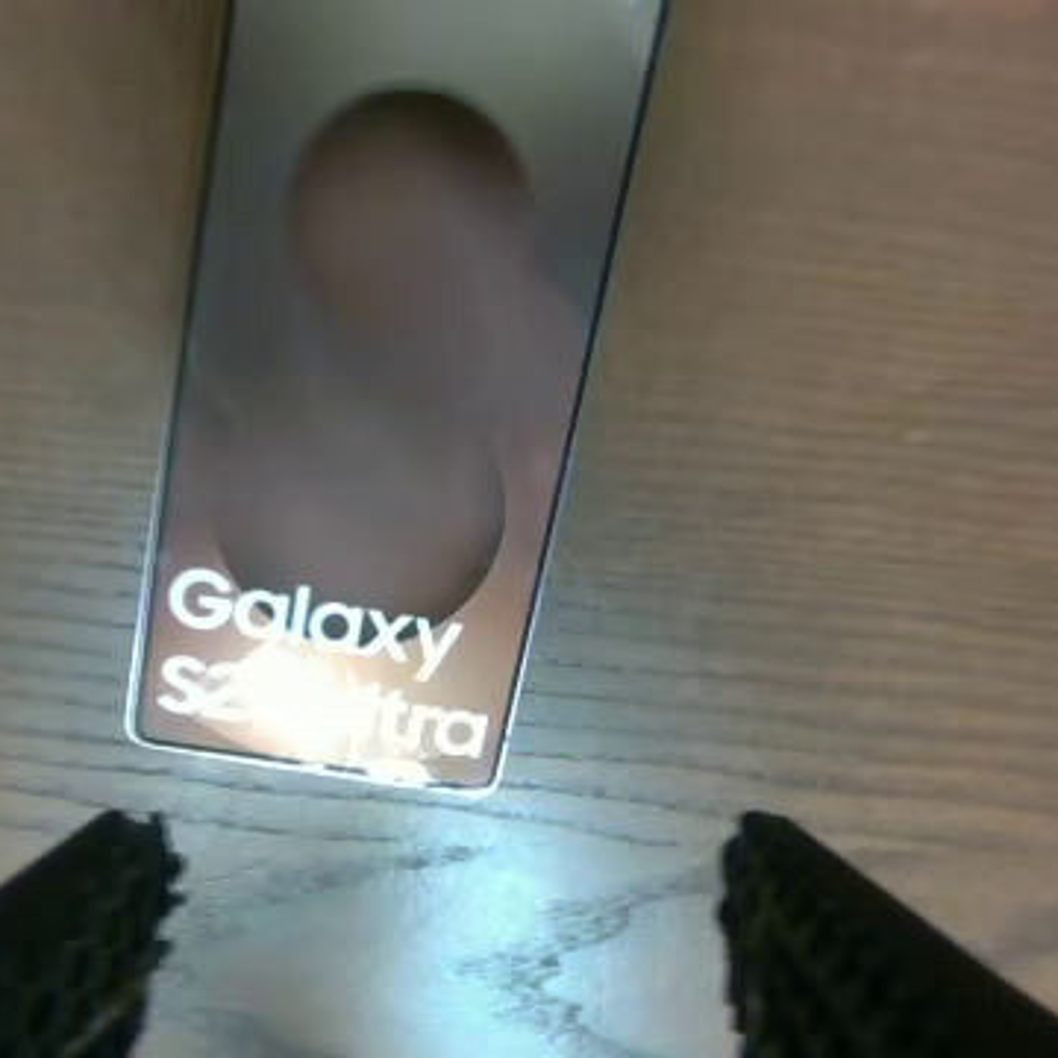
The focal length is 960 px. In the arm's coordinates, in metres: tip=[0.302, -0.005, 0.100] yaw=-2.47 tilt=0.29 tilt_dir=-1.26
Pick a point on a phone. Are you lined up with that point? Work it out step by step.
Phone: at (386, 386)
Going straight down, the gripper lands at: (392, 605)
Gap right in the image ~ -0.001 m
Gap up in the image ~ 0.044 m
Image right, in the arm's axes = (cos(yaw), sin(yaw)) = (cos(-2.47), sin(-2.47)) = (-0.783, -0.622)
Image up, in the arm's axes = (-sin(yaw), cos(yaw)) = (0.622, -0.783)
Move = gap right * image right + gap up * image up = -0.001 * (-0.783, -0.622) + 0.044 * (0.622, -0.783) = (0.028, -0.034) m
Goal = tip + move = (0.302, -0.005) + (0.028, -0.034) = (0.330, -0.039) m
Distance to move = sqrt(0.028**2 + (-0.034)**2) = 0.044 m
Lined up (within 0.02 m)? 0.044 >= 0.02, so no
